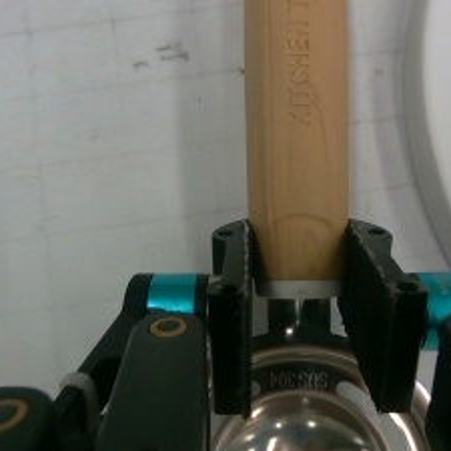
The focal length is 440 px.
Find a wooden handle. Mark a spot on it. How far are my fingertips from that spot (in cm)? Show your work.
Where the fingertips would meet: pixel (286, 265), depth ≈ 11.2 cm
Wooden handle: pixel (295, 35), depth ≈ 9.0 cm
Ahead = object depth - fingertip depth = 9.0 - 11.2 = -2.2 cm
Right of the fingertips ≈ 0.0 cm
Down from the fingertips ≈ -4.9 cm
Total distance = √(ahead² + right² + down²) = √((-2.2)² + 0.0² + (-4.9)²) = 5.4 cm
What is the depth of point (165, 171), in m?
0.118
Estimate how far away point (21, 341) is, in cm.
11.5
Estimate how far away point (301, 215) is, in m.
0.091
